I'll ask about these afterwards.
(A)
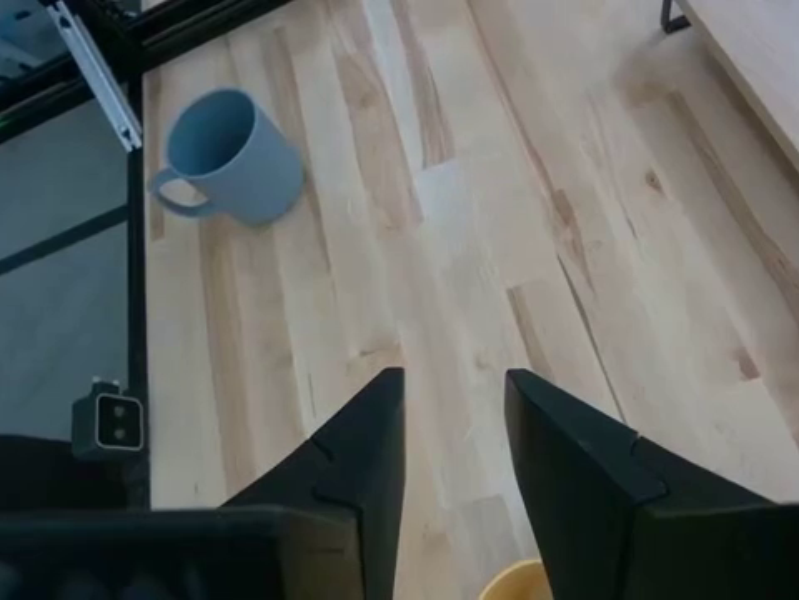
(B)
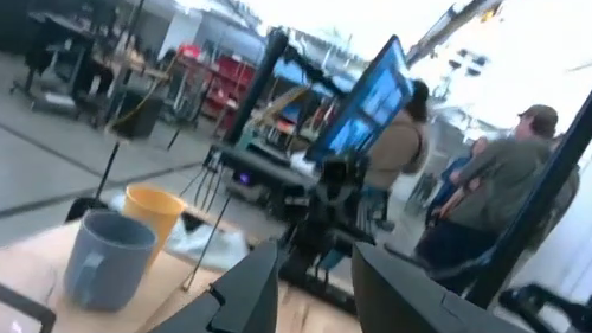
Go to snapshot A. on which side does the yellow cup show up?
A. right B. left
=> A
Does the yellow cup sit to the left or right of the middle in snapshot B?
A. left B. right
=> A
